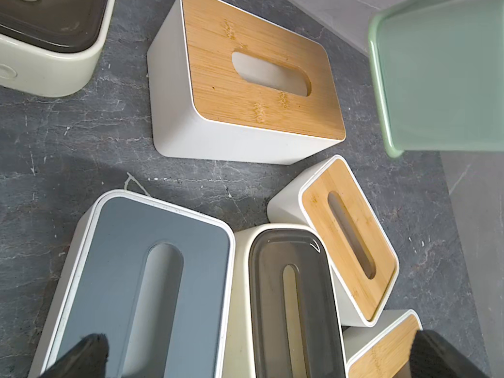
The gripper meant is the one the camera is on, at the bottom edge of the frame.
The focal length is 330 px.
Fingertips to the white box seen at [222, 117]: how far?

About 22.2 centimeters.

